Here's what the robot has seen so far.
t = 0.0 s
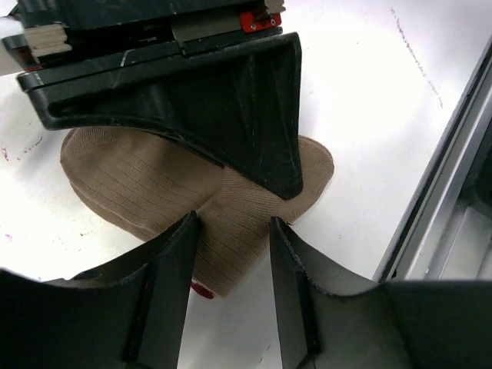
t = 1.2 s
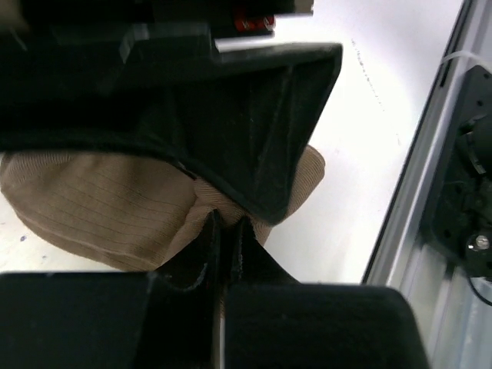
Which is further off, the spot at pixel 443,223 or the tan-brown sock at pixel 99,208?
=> spot at pixel 443,223
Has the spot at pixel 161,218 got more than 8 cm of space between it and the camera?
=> yes
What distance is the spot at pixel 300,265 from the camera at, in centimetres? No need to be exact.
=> 18
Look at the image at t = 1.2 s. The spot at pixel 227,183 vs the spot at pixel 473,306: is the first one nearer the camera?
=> yes
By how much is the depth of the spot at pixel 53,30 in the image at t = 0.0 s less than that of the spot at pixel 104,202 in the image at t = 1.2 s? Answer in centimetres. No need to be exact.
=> 8
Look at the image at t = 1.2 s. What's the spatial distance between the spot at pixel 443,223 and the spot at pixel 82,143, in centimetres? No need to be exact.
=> 23
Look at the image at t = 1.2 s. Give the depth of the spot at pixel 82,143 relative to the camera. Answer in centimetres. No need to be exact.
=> 6
